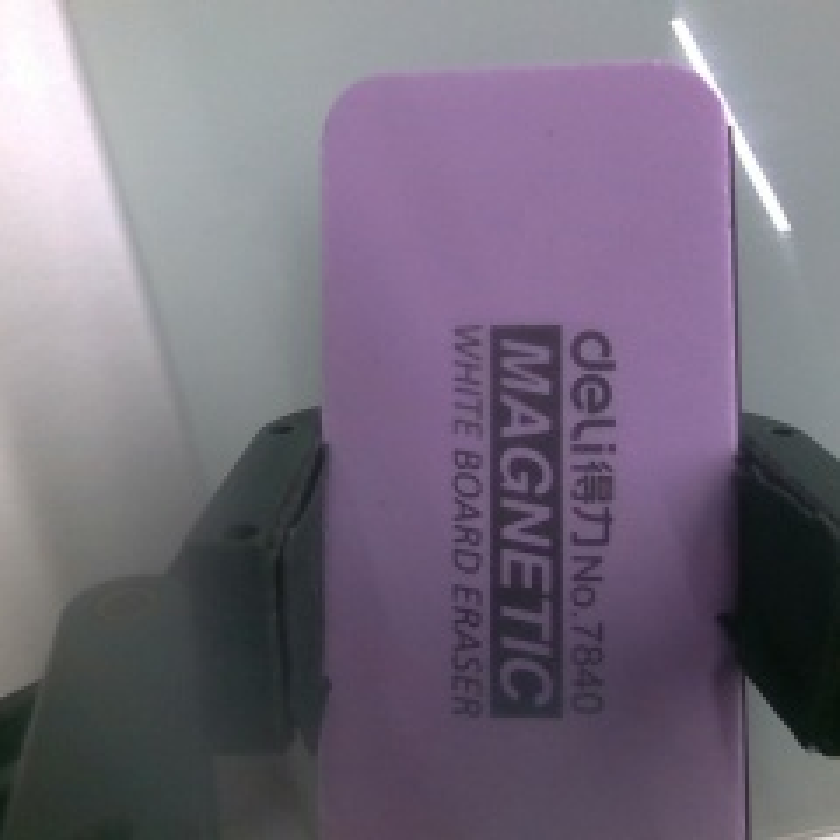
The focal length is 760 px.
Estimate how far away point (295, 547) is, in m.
0.069
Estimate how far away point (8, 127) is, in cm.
14.0
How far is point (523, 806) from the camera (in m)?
0.077
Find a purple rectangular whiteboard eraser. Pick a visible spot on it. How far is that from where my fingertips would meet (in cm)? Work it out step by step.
Where the fingertips would meet: at (513, 477), depth ≈ 11.2 cm
Purple rectangular whiteboard eraser: at (533, 705), depth ≈ 7.7 cm
Forward = object depth − fingertip depth = 7.7 − 11.2 = -3.5 cm
Right of the fingertips ≈ -0.1 cm
Down from the fingertips ≈ 2.1 cm
Total distance = √(forward² + right² + down²) = √((-3.5)² + (-0.1)² + 2.1²) = 4.1 cm
